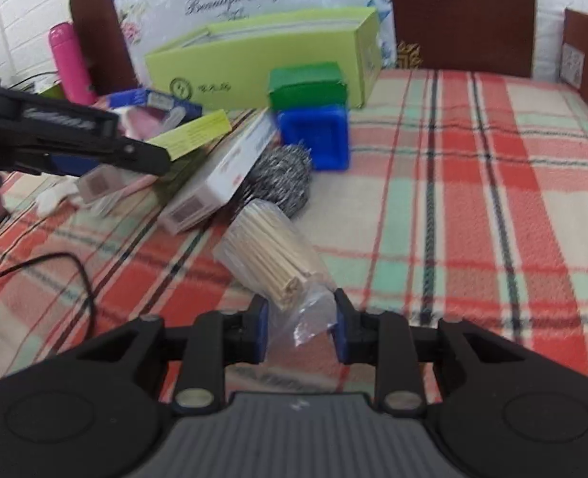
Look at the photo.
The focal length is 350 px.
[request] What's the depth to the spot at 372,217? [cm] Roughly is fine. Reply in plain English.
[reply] The spot at 372,217 sits about 24 cm away.
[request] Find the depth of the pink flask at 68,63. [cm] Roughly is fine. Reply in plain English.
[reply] Its depth is about 55 cm.
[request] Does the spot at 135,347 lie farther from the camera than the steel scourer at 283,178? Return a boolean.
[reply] false
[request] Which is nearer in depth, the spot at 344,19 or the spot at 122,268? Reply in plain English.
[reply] The closer one is the spot at 122,268.
